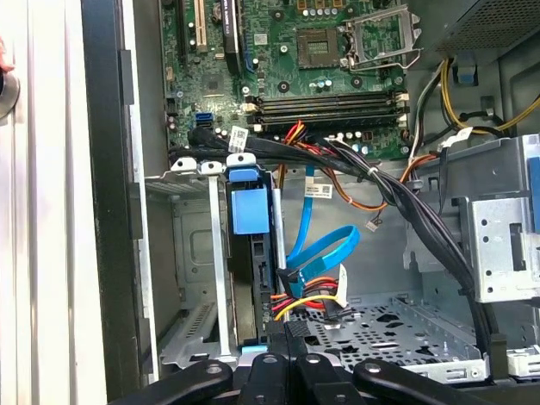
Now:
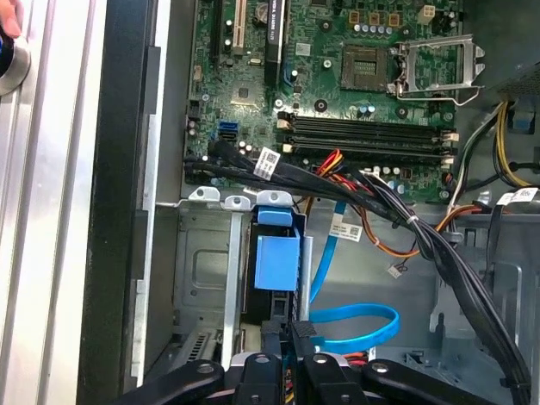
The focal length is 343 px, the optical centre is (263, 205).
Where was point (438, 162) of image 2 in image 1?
[394, 121]
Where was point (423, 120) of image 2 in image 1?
[376, 86]
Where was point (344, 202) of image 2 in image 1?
[312, 165]
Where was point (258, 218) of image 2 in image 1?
[230, 177]
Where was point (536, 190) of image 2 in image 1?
[471, 129]
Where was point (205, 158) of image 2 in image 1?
[187, 147]
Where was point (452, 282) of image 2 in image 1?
[411, 219]
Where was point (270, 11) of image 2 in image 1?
[223, 8]
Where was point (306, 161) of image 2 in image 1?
[276, 137]
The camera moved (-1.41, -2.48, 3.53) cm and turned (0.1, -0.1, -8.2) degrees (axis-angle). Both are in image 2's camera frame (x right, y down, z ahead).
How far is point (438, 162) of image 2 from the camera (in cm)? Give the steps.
In image 1: (394, 121)
Lens distortion: small
With the camera's turn undone = (394, 121) rotated by (-0.1, 0.1, 8.2) degrees = (405, 141)
Shift in x = 405 − 438 = -33 px
Pixels from centre = 405 − 263 = 142 px
Depth = (focal length × move right − pixels from centre × move ahead) / shift = (343 × (-1.41) − 142 × 3.53) / (-33) = (-483.63 − 501.26) / (-33) = -984.89 / (-33) = 29.8 cm
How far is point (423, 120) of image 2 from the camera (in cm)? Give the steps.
In image 1: (376, 86)
Lens distortion: small
With the camera's turn undone = (376, 86) rotated by (-0.1, 0.1, 8.2) degrees = (392, 104)
Shift in x = 392 − 423 = -31 px
Pixels from centre = 392 − 263 = 129 px
Depth = (focal length × move right − pixels from centre × move ahead) / shift = (343 × (-1.41) − 129 × 3.53) / (-31) = (-483.63 − 455.37) / (-31) = -939 / (-31) = 30.3 cm
